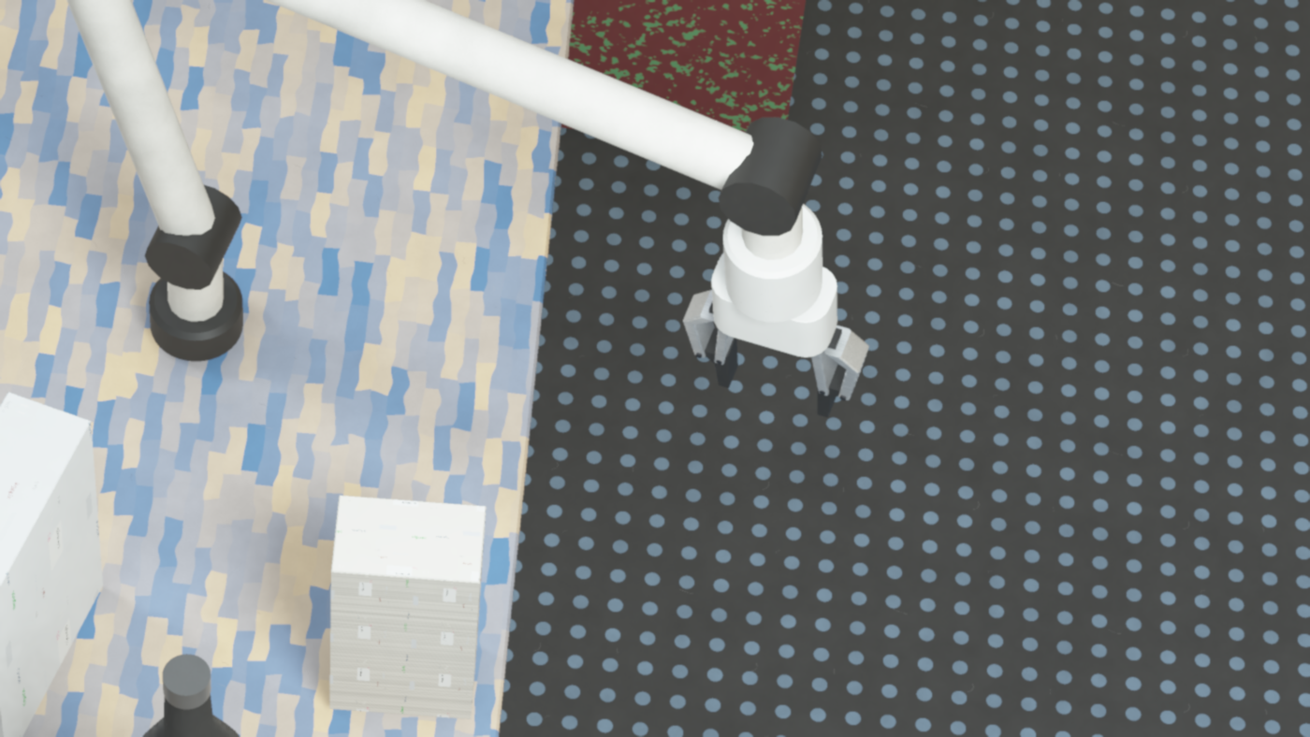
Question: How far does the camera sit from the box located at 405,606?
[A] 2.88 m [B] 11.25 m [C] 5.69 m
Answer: [A] 2.88 m

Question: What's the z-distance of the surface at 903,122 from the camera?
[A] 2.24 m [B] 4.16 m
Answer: [B] 4.16 m

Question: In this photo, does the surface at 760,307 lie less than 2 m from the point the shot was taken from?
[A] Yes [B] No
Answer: [B] No

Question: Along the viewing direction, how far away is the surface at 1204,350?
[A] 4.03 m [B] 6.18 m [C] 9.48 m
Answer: [A] 4.03 m

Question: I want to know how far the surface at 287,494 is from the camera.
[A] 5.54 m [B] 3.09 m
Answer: [B] 3.09 m

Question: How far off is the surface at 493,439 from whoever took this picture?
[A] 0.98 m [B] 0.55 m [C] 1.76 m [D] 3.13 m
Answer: [D] 3.13 m

